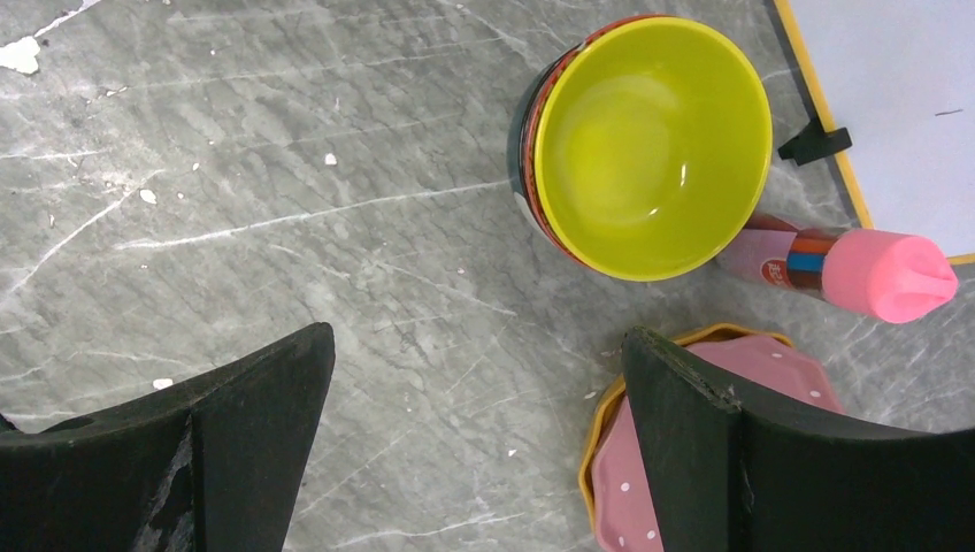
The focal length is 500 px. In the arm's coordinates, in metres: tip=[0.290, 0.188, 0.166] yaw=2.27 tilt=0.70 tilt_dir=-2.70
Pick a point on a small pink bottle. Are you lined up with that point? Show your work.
Small pink bottle: pixel (882, 273)
Where the gripper would land if lowered straight down: (432, 253)
Error right in the image ≈ 0.194 m
Error up in the image ≈ 0.004 m
Image right, in the arm's axes = (cos(yaw), sin(yaw)) = (cos(2.27), sin(2.27)) = (-0.644, 0.765)
Image up, in the arm's axes = (-sin(yaw), cos(yaw)) = (-0.765, -0.644)
Move = error right * image right + error up * image up = 0.194 * (-0.644, 0.765) + 0.004 * (-0.765, -0.644) = (-0.128, 0.146) m
Target = tip + move = (0.290, 0.188) + (-0.128, 0.146) = (0.162, 0.334) m
Distance to move = sqrt((-0.128)^2 + 0.146^2) = 0.194 m
Lined up (within 0.02 m)? 0.194 >= 0.02, so no
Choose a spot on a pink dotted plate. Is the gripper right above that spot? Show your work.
Pink dotted plate: pixel (753, 357)
Where the gripper would land if lowered straight down: (432, 253)
Error right in the image ≈ 0.212 m
Error up in the image ≈ -0.074 m
Image right, in the arm's axes = (cos(yaw), sin(yaw)) = (cos(2.27), sin(2.27)) = (-0.644, 0.765)
Image up, in the arm's axes = (-sin(yaw), cos(yaw)) = (-0.765, -0.644)
Move = error right * image right + error up * image up = 0.212 * (-0.644, 0.765) + (-0.074) * (-0.765, -0.644) = (-0.080, 0.210) m
Target = tip + move = (0.290, 0.188) + (-0.080, 0.210) = (0.210, 0.398) m
Distance to move = sqrt((-0.080)^2 + 0.210^2) = 0.225 m
Lined up (within 0.02 m)? 0.225 >= 0.02, so no
